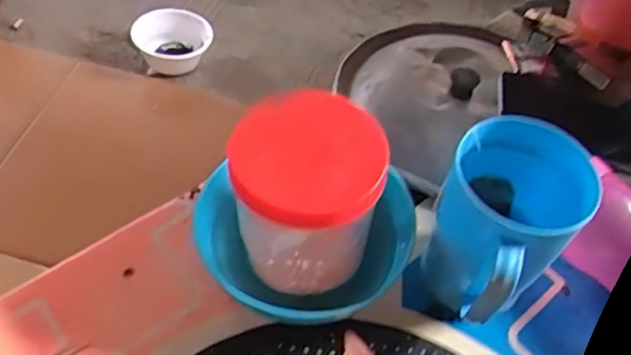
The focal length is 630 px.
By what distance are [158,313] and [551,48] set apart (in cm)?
43.3

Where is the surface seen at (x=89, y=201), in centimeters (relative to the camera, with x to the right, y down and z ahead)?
(-42.1, 4.5, 116.9)

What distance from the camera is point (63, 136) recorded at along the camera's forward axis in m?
1.15

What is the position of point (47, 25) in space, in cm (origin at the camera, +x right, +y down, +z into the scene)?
(-55.0, -31.1, 128.8)

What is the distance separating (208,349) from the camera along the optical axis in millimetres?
439

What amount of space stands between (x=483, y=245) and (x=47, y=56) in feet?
3.40

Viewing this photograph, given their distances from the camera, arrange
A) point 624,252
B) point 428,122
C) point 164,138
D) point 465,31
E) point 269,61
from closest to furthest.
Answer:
1. point 624,252
2. point 428,122
3. point 465,31
4. point 164,138
5. point 269,61

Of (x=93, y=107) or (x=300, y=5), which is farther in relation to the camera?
(x=300, y=5)

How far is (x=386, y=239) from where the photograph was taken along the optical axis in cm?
56.9

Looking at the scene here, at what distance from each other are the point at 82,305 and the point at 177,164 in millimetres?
695

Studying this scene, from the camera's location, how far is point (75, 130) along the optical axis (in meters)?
1.15

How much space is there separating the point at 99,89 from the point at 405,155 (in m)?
0.80

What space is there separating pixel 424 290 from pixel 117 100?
843 mm

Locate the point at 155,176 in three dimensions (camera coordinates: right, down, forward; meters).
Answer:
(-0.292, -0.002, 1.145)

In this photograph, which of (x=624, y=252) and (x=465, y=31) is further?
(x=465, y=31)

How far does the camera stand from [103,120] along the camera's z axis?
1.15 metres

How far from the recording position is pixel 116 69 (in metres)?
1.17

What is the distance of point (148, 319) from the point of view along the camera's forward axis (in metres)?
0.45

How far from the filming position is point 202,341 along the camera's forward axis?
17.47 inches

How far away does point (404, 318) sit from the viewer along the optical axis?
46.1cm

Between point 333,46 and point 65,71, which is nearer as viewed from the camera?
point 65,71

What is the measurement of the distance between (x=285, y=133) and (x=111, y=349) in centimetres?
19.8

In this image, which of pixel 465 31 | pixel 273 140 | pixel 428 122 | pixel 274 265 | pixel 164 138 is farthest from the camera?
pixel 164 138
